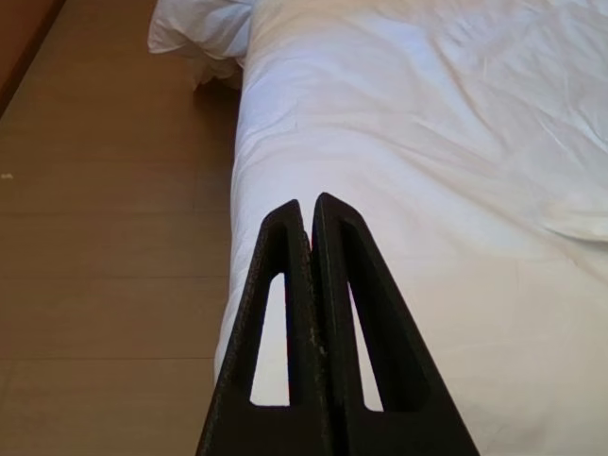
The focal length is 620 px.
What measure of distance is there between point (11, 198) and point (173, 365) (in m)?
0.66

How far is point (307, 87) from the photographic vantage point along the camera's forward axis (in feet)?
2.25

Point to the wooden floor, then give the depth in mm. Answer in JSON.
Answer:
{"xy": [74, 276], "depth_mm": 1263}

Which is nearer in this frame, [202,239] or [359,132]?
[359,132]

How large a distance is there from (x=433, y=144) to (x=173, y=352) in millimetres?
727

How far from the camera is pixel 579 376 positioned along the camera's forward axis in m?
0.42

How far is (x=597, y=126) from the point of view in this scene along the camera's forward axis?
2.083ft

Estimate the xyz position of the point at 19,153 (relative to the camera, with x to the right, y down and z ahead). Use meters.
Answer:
(-0.765, -0.200, 1.570)

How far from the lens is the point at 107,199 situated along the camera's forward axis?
1.45 metres

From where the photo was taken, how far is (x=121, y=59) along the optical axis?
1953 mm

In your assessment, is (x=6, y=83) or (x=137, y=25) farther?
(x=137, y=25)

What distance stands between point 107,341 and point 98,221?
35.5 centimetres

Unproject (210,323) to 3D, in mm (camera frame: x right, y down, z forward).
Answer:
(-192, 190, 1202)

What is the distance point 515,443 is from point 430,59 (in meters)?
0.47

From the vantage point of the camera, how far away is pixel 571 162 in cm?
58.8

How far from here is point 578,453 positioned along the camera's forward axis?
0.40 metres

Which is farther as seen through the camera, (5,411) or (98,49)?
(98,49)

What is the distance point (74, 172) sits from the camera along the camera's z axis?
151.7 cm
